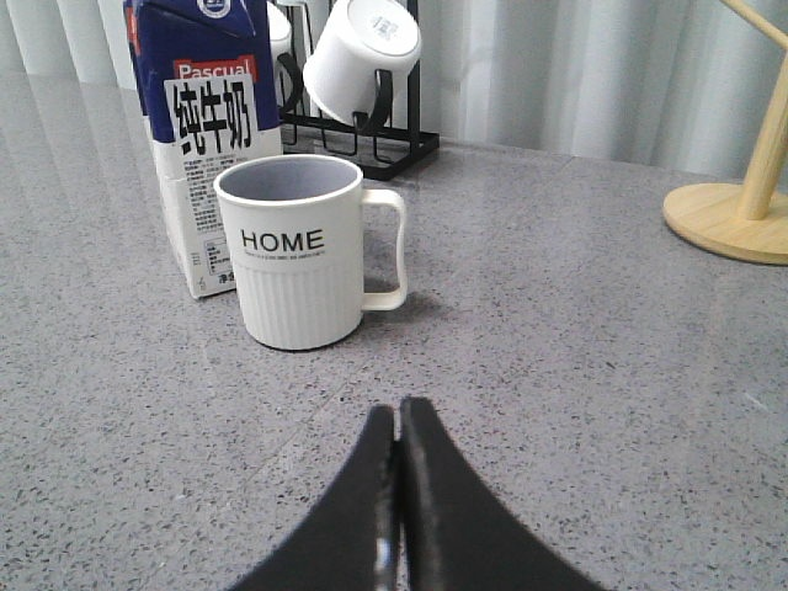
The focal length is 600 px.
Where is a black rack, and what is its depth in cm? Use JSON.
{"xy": [384, 150], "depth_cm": 68.5}
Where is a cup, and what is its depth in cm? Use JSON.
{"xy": [291, 208], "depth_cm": 30.7}
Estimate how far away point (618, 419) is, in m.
0.307
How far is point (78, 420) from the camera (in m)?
0.315
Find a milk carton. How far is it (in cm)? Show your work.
Position in the image: (201, 52)
Endpoints: (153, 149), (278, 136)
Size in the image = √((278 − 153)² + (149 − 136)²) = 126 px
Real size ≈ 7.4 cm
Distance = focal length × real size ÷ size in the image = 600 × 7.4 ÷ 126 = 35.2 cm
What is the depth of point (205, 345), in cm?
37.0
